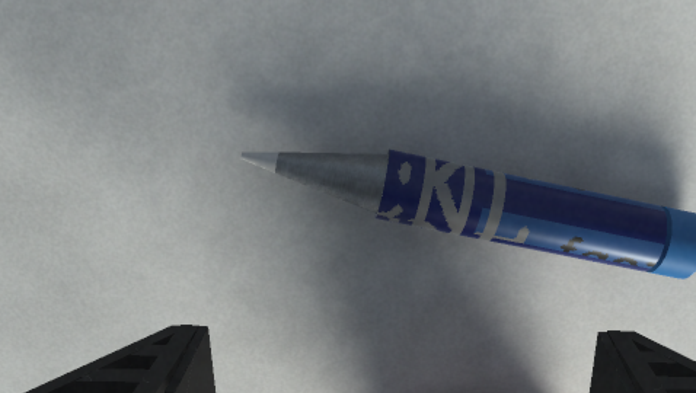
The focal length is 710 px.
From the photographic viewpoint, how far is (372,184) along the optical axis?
130 mm

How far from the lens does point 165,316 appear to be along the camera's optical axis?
0.16 metres

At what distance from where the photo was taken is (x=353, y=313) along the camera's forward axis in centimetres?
15.3

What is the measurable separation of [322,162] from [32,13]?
5.9 centimetres

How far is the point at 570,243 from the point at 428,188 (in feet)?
0.10

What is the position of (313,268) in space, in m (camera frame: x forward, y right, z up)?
(0.150, -0.007, -0.015)

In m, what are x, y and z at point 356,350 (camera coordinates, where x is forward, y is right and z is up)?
(0.156, 0.002, -0.034)

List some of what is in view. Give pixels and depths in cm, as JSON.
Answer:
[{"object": "marker", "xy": [503, 208], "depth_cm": 12.9}]

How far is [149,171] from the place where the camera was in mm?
144

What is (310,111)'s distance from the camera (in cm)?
13.8

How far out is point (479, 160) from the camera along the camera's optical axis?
5.50 inches

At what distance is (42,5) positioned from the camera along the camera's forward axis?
134 mm

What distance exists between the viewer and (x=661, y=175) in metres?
0.14
